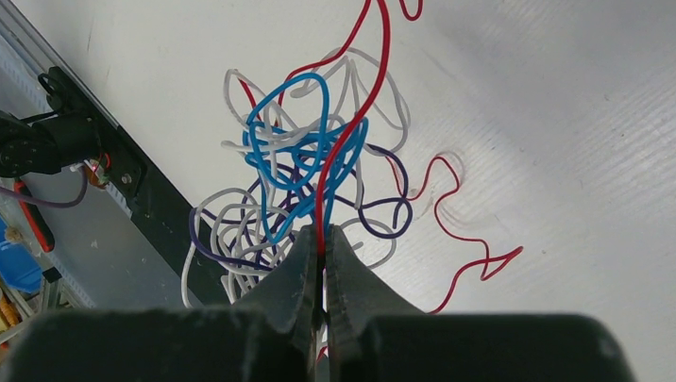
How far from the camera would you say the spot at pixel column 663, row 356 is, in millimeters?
274 mm
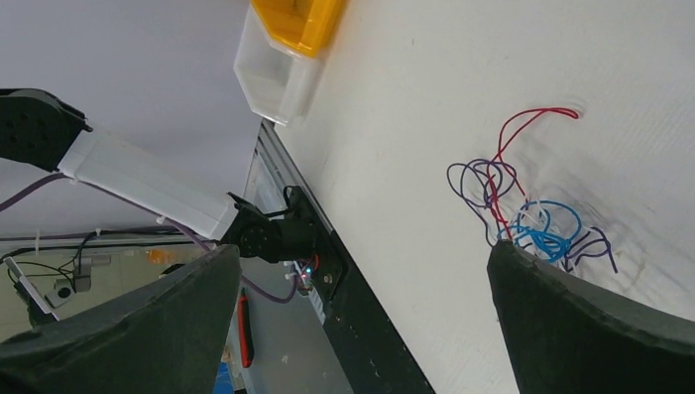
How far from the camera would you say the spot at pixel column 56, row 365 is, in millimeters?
64 mm
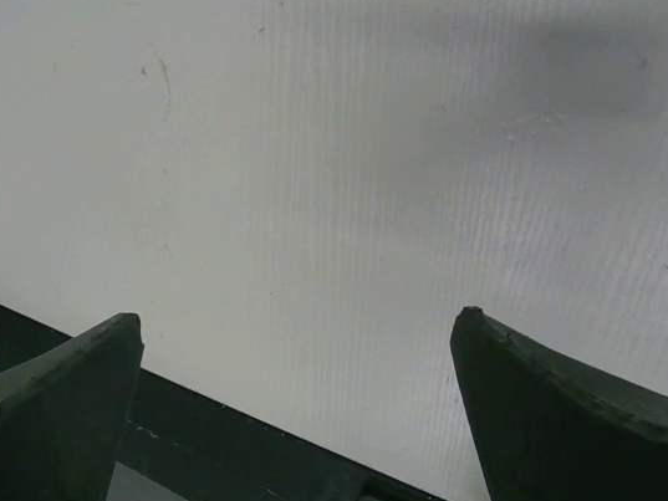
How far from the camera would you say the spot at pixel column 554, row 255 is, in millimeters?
246 mm
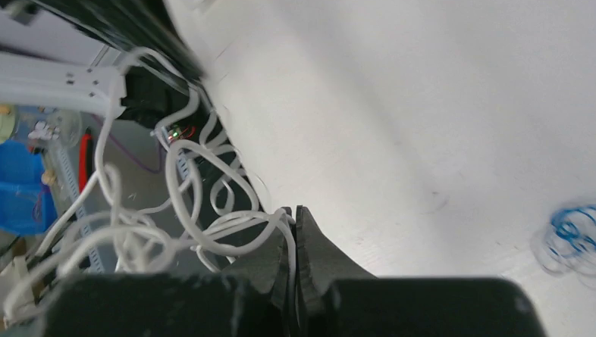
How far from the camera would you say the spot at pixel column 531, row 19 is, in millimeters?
355 mm
